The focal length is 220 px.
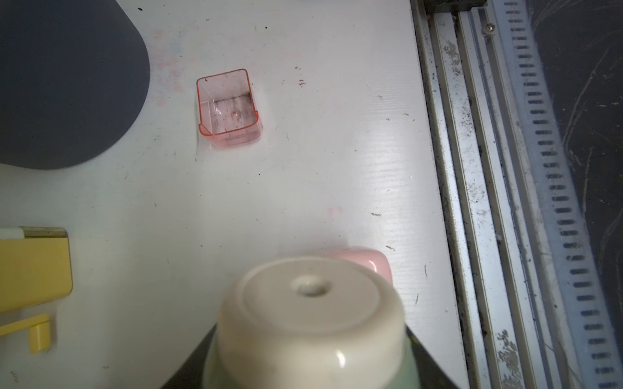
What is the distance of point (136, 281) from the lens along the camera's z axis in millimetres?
205

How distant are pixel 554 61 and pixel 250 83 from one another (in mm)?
341

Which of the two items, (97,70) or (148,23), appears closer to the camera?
(97,70)

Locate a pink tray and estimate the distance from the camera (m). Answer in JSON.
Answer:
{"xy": [229, 107], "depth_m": 0.235}

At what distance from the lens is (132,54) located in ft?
0.717

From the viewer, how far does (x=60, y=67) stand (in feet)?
0.521

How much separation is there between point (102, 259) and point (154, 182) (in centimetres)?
8.2

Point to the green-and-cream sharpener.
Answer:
(310, 319)

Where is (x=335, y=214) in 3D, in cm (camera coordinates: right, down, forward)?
(2.4, 1.9, 21.7)

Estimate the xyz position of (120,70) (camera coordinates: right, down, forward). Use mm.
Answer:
(-179, -109, 204)

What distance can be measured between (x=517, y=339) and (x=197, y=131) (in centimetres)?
36.5

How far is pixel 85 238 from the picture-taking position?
0.212 metres

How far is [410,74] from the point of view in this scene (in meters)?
0.244

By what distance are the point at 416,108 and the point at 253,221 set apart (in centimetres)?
20.7

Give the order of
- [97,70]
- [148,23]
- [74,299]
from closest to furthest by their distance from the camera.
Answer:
1. [97,70]
2. [74,299]
3. [148,23]

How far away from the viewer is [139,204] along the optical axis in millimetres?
217

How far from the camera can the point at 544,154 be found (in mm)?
225

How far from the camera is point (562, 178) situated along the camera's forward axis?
22.1cm

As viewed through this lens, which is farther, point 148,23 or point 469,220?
point 148,23
